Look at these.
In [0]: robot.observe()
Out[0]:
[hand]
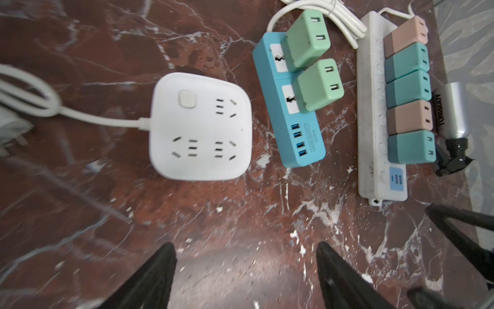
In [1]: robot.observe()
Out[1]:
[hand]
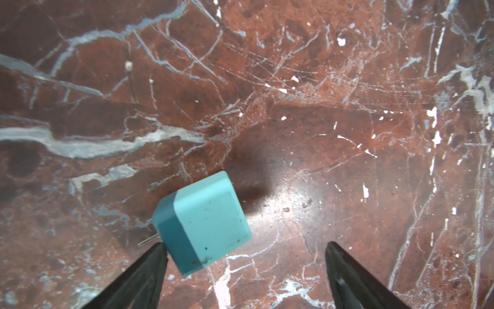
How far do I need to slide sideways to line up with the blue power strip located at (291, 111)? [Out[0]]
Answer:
right 0.058 metres
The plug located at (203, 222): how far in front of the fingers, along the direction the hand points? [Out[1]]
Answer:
roughly 0.007 metres
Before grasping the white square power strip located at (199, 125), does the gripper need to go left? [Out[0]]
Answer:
yes
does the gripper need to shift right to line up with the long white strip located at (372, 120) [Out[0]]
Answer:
yes
